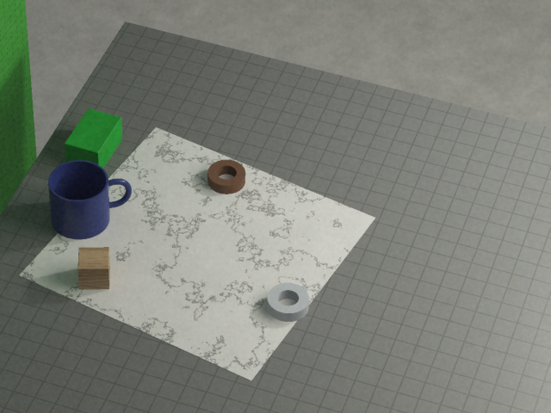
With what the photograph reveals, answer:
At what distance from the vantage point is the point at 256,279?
2962 mm

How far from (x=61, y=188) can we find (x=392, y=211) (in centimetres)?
52.0

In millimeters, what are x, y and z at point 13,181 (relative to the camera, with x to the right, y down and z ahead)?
(-488, -46, 3635)

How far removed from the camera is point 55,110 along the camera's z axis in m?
4.292

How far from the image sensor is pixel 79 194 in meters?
3.065

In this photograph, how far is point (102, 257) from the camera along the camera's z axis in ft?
9.582

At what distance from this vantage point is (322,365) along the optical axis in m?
2.844

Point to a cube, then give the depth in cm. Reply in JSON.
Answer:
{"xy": [94, 268], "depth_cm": 290.5}

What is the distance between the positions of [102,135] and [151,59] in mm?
261

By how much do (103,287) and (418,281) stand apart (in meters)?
0.478

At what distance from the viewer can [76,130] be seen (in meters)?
3.117

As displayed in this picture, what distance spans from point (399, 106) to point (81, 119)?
1.748ft

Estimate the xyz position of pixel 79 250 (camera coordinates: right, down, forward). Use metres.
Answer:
(-0.294, 0.067, 2.929)

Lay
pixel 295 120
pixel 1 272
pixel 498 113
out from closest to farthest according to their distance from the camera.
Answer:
pixel 1 272 → pixel 295 120 → pixel 498 113

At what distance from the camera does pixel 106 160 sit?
3129mm

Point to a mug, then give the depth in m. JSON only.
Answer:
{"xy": [82, 199], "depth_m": 3.068}

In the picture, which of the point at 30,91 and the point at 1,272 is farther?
the point at 30,91

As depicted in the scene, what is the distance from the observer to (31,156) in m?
3.693

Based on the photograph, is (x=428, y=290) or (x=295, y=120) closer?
(x=428, y=290)
